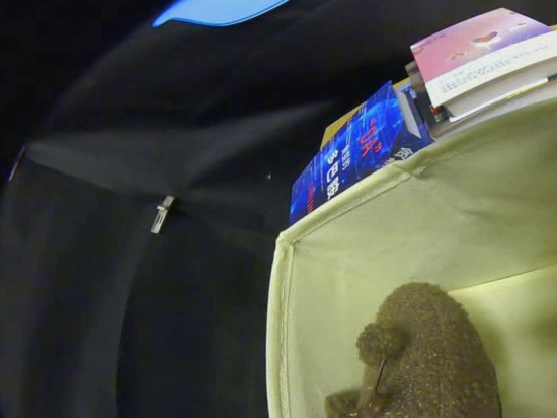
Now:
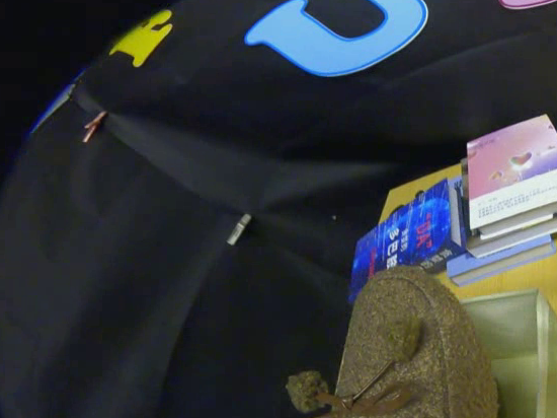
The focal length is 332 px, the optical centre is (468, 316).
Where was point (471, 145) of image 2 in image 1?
[416, 45]
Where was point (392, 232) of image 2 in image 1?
[330, 156]
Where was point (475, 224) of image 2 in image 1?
[439, 102]
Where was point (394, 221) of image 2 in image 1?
[332, 145]
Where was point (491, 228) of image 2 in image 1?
[462, 104]
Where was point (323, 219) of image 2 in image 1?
[254, 183]
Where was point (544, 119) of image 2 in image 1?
[502, 10]
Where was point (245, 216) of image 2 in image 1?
[167, 198]
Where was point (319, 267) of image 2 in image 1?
[260, 238]
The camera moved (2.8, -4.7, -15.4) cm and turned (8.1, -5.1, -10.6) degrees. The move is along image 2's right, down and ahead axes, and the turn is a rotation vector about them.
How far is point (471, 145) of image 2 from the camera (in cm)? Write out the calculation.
In image 1: (416, 45)
Lens distortion: too large to triangulate
Depth by eye: about 52.5 cm
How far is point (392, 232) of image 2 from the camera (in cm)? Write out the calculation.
In image 1: (330, 156)
Lens distortion: too large to triangulate
Depth by eye: about 58.7 cm
